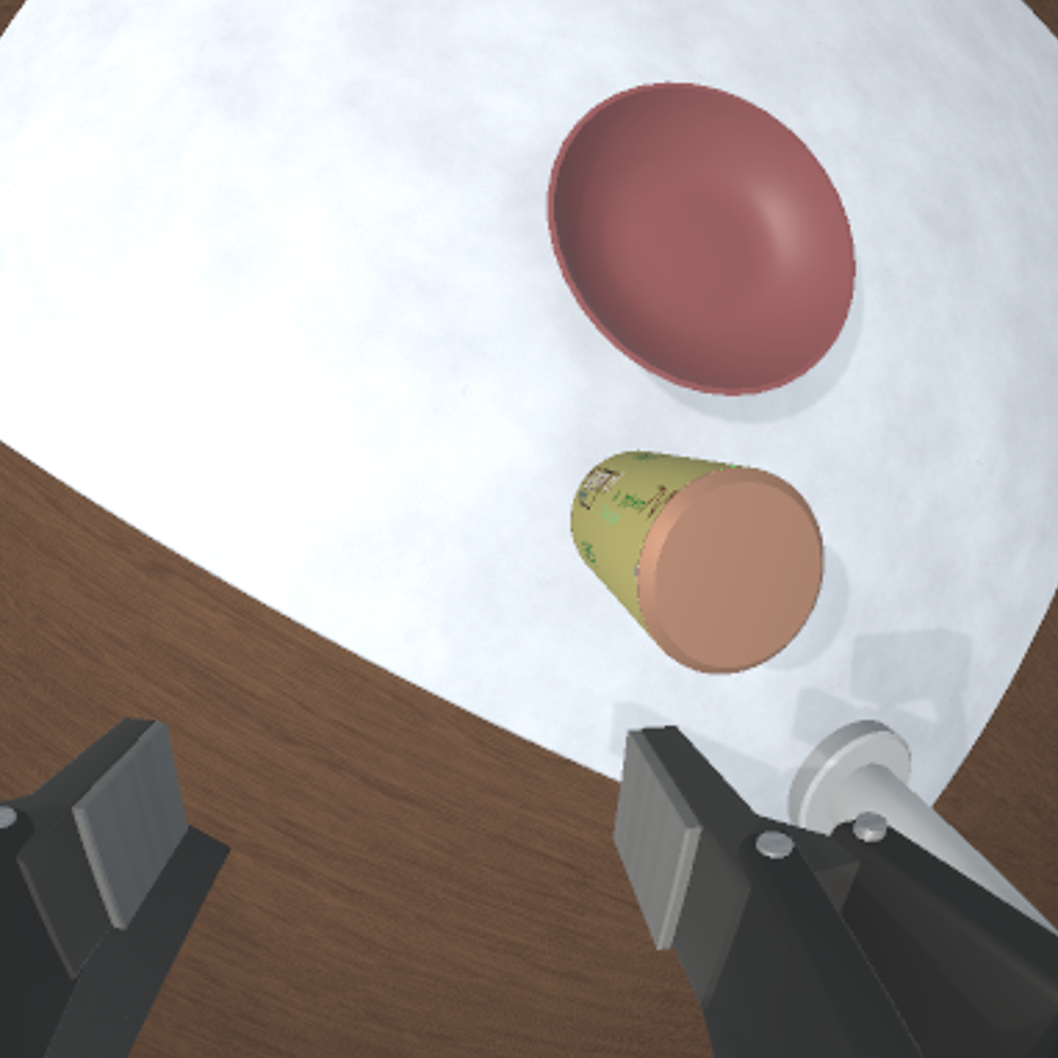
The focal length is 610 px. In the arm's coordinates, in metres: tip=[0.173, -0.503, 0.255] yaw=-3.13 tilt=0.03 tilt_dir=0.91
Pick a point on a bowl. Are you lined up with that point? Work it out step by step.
Bowl: at (702, 239)
Going straight down, the gripper lands at: (436, 555)
Error right in the image: about 0.131 m
Error up in the image: about 0.160 m
Image right, in the arm's axes = (cos(yaw), sin(yaw)) = (cos(-3.13), sin(-3.13)) = (-1.000, -0.012)
Image up, in the arm's axes = (-sin(yaw), cos(yaw)) = (0.012, -1.000)
Move = error right * image right + error up * image up = 0.131 * (-1.000, -0.012) + 0.160 * (0.012, -1.000) = (-0.129, -0.162) m
Goal = tip + move = (0.173, -0.503) + (-0.129, -0.162) = (0.044, -0.665) m
Length of the move = sqrt((-0.129)^2 + (-0.162)^2) = 0.207 m
Lined up (within 0.02 m)? 0.207 >= 0.02, so no
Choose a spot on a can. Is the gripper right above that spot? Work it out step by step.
Can: at (702, 555)
Going straight down, the gripper lands at: (436, 555)
Error right in the image: about 0.082 m
Error up in the image: about 0.026 m
Image right, in the arm's axes = (cos(yaw), sin(yaw)) = (cos(-3.13), sin(-3.13)) = (-1.000, -0.012)
Image up, in the arm's axes = (-sin(yaw), cos(yaw)) = (0.012, -1.000)
Move = error right * image right + error up * image up = 0.082 * (-1.000, -0.012) + 0.026 * (0.012, -1.000) = (-0.082, -0.027) m
Goal = tip + move = (0.173, -0.503) + (-0.082, -0.027) = (0.091, -0.530) m
Length of the move = sqrt((-0.082)^2 + (-0.027)^2) = 0.086 m
Lined up (within 0.02 m)? 0.086 >= 0.02, so no
